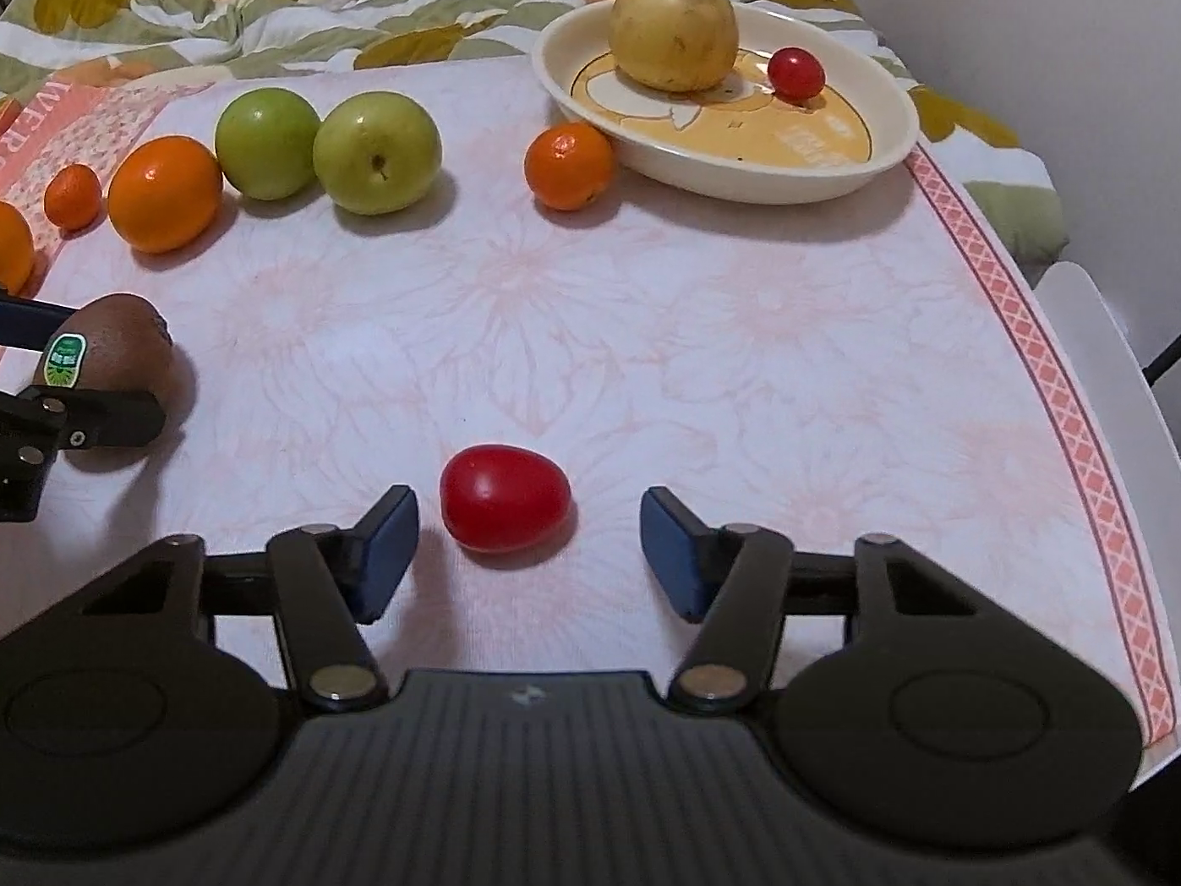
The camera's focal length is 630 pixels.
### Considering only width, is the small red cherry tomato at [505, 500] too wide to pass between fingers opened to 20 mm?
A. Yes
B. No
A

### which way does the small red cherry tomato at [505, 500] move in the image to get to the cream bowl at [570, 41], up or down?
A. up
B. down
A

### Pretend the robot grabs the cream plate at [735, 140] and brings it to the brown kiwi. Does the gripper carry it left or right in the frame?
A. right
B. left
B

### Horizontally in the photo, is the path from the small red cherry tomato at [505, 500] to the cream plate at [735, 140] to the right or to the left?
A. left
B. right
B

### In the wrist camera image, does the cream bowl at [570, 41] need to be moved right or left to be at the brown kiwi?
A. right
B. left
B

